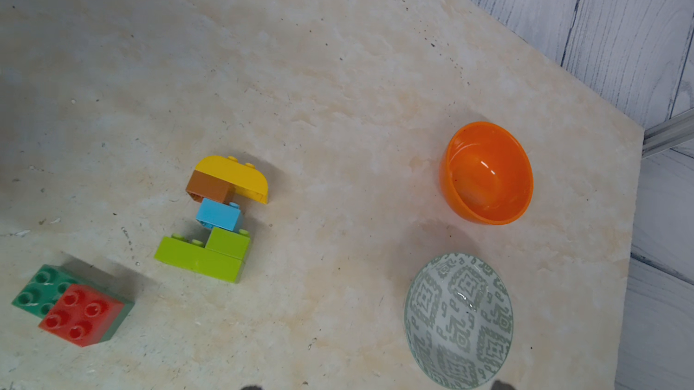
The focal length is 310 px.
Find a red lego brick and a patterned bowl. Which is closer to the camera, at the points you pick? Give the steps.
Red lego brick: at (83, 314), depth: about 22.6 cm
Patterned bowl: at (457, 308), depth: about 33.4 cm
Depths: 22.6 < 33.4
Closer to the camera: red lego brick
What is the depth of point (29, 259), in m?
0.251
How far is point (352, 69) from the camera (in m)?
0.373
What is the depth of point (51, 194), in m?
0.263
